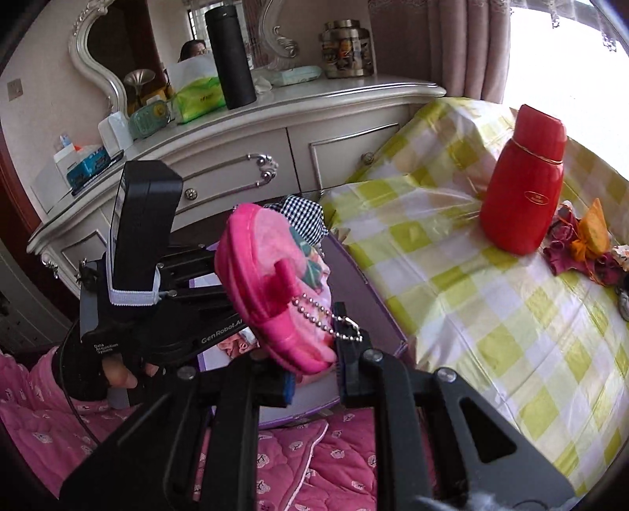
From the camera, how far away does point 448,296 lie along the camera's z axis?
26.9cm

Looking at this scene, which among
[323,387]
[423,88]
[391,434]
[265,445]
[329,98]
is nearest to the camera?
[391,434]

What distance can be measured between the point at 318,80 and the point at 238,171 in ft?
1.088

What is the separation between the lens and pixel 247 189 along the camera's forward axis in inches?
18.83

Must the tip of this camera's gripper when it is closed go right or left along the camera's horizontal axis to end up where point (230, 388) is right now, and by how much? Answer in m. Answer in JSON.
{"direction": "left", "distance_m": 0.027}

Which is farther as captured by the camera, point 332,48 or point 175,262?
point 332,48

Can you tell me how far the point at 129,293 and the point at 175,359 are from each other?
0.045 metres

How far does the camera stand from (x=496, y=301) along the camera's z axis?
0.252m

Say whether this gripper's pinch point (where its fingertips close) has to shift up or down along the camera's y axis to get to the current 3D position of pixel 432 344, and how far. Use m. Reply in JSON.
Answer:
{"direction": "down", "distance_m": 0.076}

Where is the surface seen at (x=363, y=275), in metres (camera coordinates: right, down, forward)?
(0.061, 0.040, 0.315)

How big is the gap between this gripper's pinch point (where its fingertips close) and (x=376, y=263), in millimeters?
216

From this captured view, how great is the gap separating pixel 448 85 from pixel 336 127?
0.290 m

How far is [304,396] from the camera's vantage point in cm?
29.4

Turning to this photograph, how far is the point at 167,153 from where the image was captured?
13.67 inches

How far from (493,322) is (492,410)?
25.8 cm

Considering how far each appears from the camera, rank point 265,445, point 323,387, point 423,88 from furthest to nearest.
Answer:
1. point 423,88
2. point 323,387
3. point 265,445

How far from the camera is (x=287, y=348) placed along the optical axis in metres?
0.067

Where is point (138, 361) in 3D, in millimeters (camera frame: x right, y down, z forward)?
(-106, 69, 102)

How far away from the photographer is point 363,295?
1.030 ft

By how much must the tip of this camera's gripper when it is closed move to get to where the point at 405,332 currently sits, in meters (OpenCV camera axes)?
(0.099, 0.063, 0.122)

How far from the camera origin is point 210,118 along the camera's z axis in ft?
1.256

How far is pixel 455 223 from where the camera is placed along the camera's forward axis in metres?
0.366

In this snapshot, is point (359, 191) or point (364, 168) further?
point (364, 168)

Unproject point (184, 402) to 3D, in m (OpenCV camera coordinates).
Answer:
(-0.038, 0.046, 0.051)

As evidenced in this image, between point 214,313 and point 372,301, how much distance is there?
214mm

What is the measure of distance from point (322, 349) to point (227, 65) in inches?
18.99
